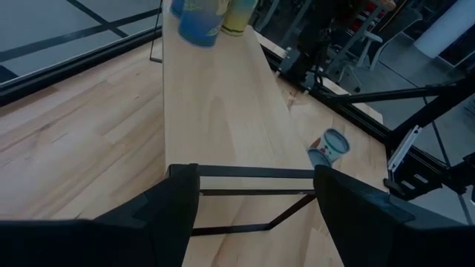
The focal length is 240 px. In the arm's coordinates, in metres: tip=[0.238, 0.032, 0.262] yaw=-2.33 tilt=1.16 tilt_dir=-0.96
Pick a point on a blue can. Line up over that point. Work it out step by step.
Blue can: pixel (203, 12)
Spot straight below the gripper: below the picture
Error right in the picture ~ -0.043 m
Error up in the picture ~ 0.317 m
Picture right, in the arm's axes = (cos(yaw), sin(yaw)) = (cos(-2.33), sin(-2.33)) = (-0.688, -0.725)
Picture up, in the arm's axes = (-sin(yaw), cos(yaw)) = (0.725, -0.688)
Move = error right * picture right + error up * picture up = -0.043 * (-0.688, -0.725) + 0.317 * (0.725, -0.688) = (0.259, -0.187) m
New position = tip + move = (0.238, 0.032) + (0.259, -0.187) = (0.497, -0.155) m
Length of the move = sqrt(0.259**2 + (-0.187)**2) = 0.319 m
Lined up before moving (within 0.02 m)? 0.319 >= 0.02, so no
